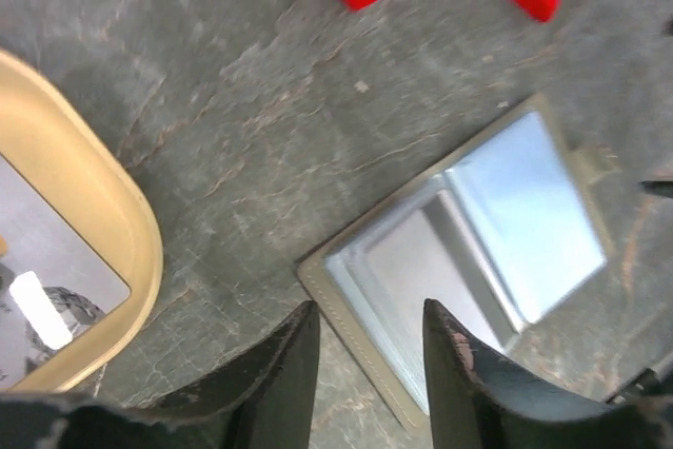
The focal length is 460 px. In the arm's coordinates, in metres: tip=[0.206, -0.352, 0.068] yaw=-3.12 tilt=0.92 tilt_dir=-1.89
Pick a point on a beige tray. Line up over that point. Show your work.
Beige tray: at (19, 111)
Where the gripper would land: (322, 294)
Gap right in the picture: about -0.105 m
Gap up in the picture: about 0.067 m
Picture right, in the arm's axes = (cos(yaw), sin(yaw)) = (cos(-3.12), sin(-3.12)) = (-1.000, -0.022)
Picture up, in the arm's axes = (-sin(yaw), cos(yaw)) = (0.022, -1.000)
Move = gap right * picture right + gap up * picture up = -0.105 * (-1.000, -0.022) + 0.067 * (0.022, -1.000) = (0.106, -0.065) m
Goal = tip + move = (0.206, -0.352) + (0.106, -0.065) = (0.312, -0.417) m
Distance to move = sqrt(0.106^2 + (-0.065)^2) = 0.124 m
Lined up already (within 0.02 m)? 0.124 >= 0.02, so no
